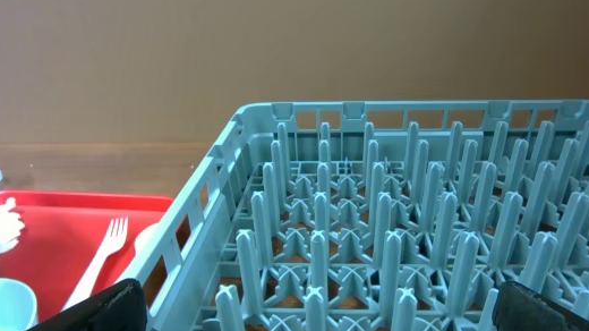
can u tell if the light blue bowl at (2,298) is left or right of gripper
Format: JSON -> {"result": "left"}
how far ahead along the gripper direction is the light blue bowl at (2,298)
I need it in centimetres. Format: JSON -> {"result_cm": 13.6}
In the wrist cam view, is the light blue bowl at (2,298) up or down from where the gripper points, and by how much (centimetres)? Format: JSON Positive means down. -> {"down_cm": 13.8}
